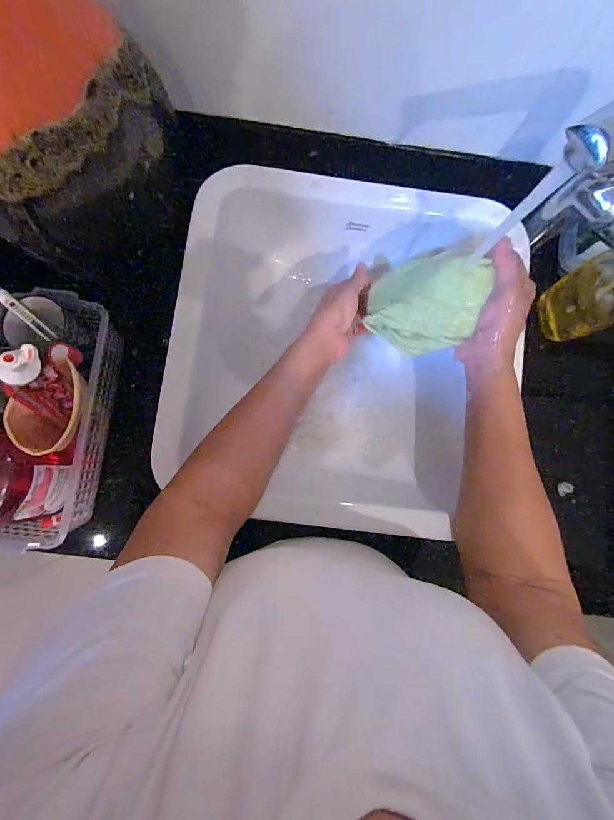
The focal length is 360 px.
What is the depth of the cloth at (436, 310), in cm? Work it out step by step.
Endpoints: (366, 296), (489, 296)
True size ≈ 13.2 cm
Apparent size = 489 − 366 = 123 px
Depth = focal length × true size ÷ apparent size = 360 × 13.2 ÷ 123 = 38.6 cm
